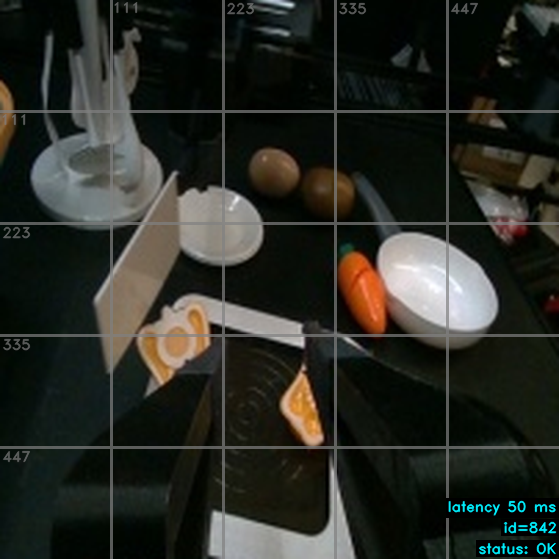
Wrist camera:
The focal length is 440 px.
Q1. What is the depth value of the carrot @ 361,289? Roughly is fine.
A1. roughly 44 centimeters

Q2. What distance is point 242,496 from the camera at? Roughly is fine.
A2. roughly 30 centimeters

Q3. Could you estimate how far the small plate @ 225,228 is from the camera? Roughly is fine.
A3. roughly 48 centimeters

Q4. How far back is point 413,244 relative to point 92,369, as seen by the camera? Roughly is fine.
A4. roughly 16 centimeters

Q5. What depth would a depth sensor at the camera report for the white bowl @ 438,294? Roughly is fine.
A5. roughly 49 centimeters

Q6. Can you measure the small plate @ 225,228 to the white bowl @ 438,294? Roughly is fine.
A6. roughly 24 centimeters

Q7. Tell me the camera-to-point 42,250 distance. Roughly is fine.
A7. roughly 42 centimeters

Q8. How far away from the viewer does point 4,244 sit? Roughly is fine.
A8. roughly 41 centimeters

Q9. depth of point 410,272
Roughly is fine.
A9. roughly 50 centimeters

